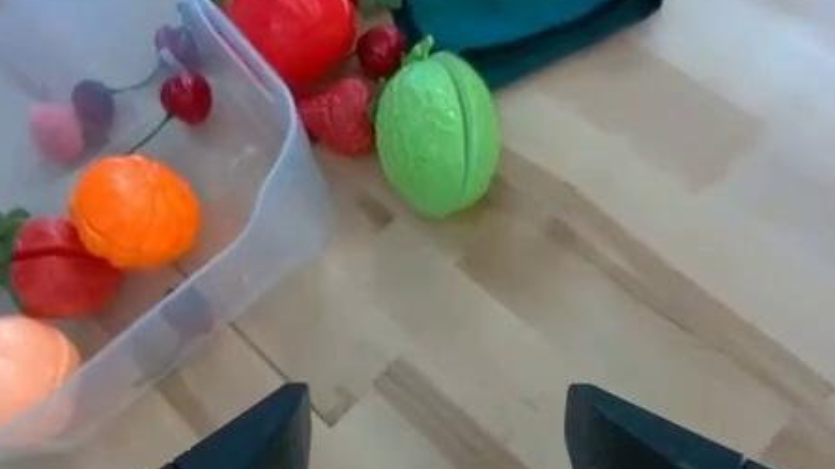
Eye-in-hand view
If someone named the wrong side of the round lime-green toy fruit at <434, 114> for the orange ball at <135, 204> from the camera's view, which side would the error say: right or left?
right
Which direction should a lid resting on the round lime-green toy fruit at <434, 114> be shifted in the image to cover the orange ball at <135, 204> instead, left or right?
left
